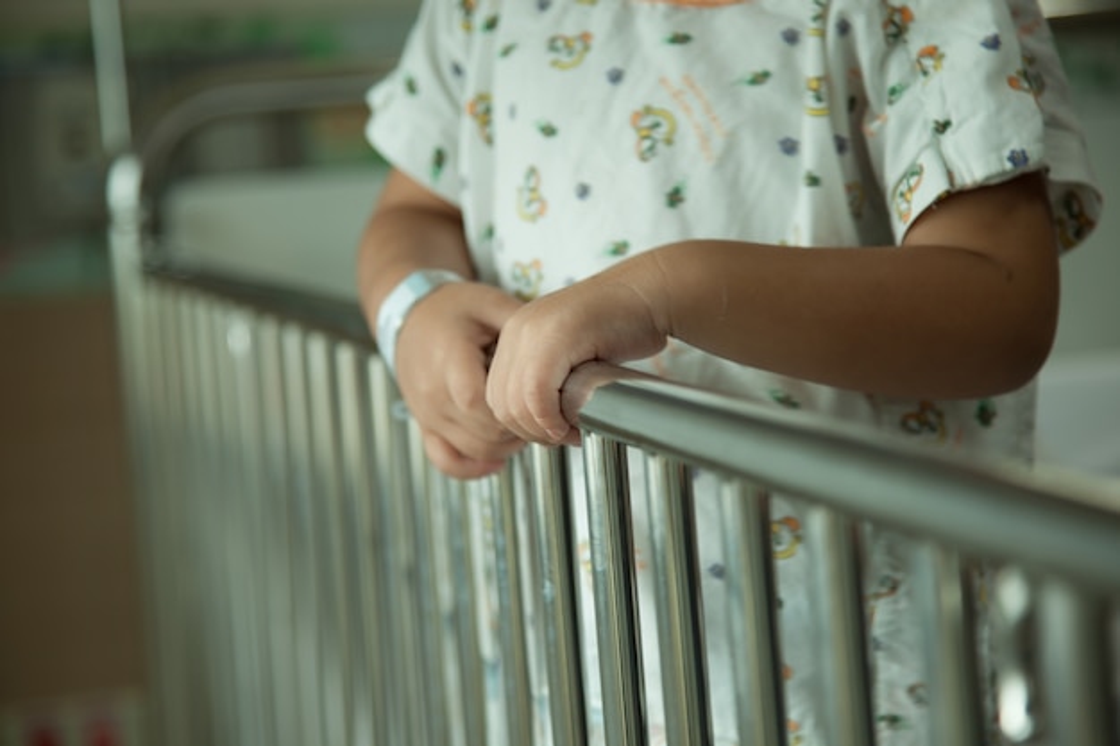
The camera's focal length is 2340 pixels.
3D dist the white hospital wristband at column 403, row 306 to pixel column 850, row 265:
9 inches
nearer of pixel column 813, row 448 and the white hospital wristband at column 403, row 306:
pixel column 813, row 448
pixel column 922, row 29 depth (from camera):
41 inches
